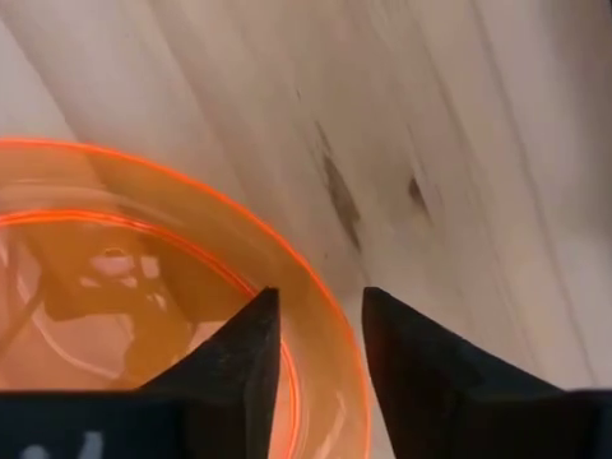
[INFO] the point at column 321, row 139 camera depth: 0.114 m
[INFO] deeper object, the point at column 399, row 114 vs the point at column 226, row 367: The point at column 399, row 114
[INFO] the point at column 555, row 296 → the point at column 422, row 388 length: 0.092 m
[INFO] the point at column 193, row 167 range from camera: 0.107 m
[INFO] additional distance the point at column 555, row 296 beyond the point at column 422, row 388: 0.068 m
[INFO] the point at column 241, row 263 depth value: 0.113 m
